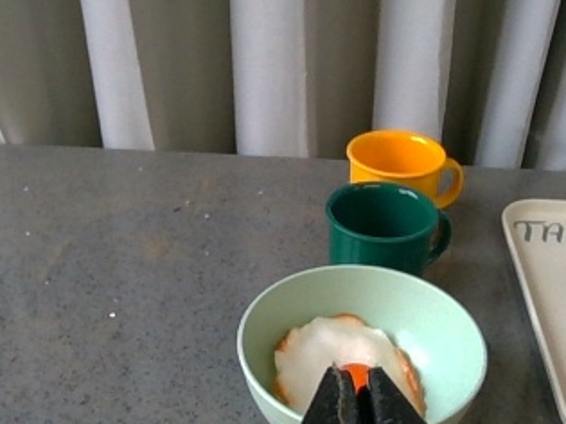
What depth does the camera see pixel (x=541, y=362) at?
43.8 cm

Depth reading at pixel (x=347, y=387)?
9.2 cm

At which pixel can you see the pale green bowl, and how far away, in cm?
(x=441, y=340), 40.1 cm

